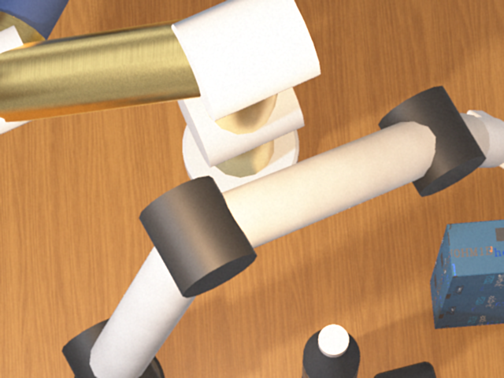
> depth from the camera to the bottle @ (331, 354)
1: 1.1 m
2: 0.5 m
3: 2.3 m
3
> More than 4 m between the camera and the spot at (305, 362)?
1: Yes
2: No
2
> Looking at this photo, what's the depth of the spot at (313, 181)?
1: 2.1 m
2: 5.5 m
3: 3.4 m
1
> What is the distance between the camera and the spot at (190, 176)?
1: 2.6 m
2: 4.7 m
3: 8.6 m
1
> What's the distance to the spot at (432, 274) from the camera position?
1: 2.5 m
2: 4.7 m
1
